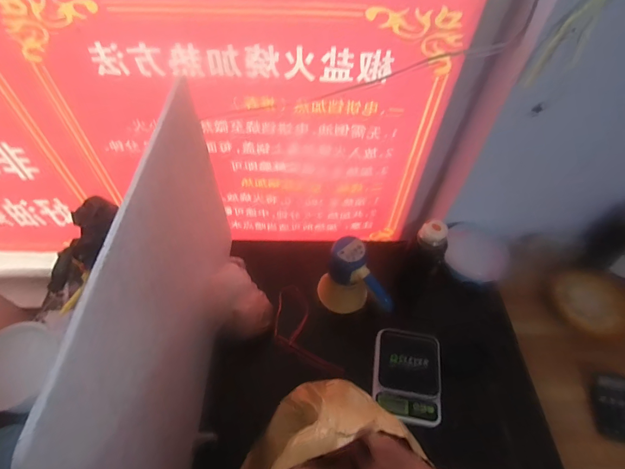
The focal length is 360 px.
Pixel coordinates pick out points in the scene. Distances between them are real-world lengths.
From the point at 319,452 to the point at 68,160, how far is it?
1010mm

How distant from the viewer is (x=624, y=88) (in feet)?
3.88

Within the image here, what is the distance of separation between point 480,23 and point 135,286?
2.601 feet

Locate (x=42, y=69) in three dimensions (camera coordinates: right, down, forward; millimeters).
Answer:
(-614, -374, 815)

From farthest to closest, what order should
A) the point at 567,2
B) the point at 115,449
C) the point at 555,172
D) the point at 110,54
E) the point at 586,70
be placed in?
the point at 555,172 > the point at 586,70 > the point at 110,54 > the point at 567,2 > the point at 115,449

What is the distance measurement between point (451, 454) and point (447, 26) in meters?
0.90

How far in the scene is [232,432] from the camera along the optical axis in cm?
106.4

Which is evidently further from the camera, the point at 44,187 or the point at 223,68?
the point at 44,187

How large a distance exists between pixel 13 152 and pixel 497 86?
1260 mm

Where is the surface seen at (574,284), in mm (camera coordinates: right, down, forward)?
(793, 152, 1086)

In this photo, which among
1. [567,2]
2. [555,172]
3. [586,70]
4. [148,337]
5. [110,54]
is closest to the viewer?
[148,337]

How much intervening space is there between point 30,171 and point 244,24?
800 mm

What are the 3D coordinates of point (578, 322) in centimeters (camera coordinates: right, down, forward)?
(79.8, 26.4, 107.5)

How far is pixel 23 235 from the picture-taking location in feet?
4.74

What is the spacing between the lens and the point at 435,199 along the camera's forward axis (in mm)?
1108

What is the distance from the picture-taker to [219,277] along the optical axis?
0.73m

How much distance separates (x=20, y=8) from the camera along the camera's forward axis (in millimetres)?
703

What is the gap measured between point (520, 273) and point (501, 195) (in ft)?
2.05

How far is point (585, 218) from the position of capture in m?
1.42

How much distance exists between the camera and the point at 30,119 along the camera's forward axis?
0.91m

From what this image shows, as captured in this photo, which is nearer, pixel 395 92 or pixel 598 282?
pixel 395 92

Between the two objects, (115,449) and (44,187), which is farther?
(44,187)

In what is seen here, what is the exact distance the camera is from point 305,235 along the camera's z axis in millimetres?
1290
